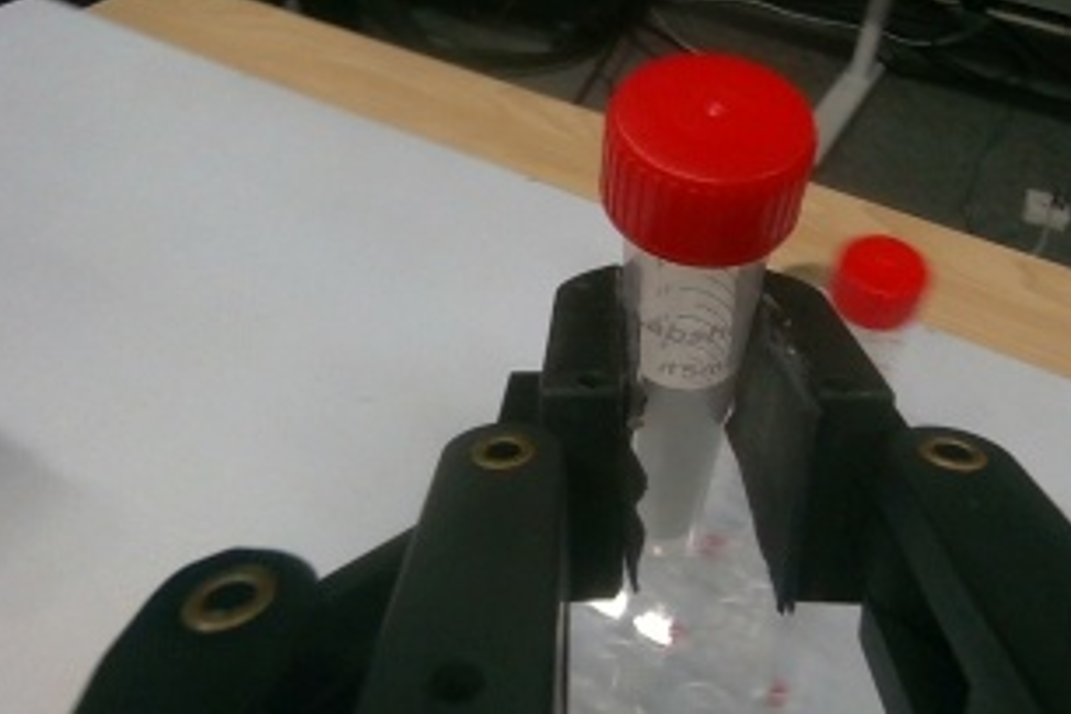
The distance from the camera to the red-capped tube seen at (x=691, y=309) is 0.074 meters.
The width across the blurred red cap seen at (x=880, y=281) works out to 0.020 meters.
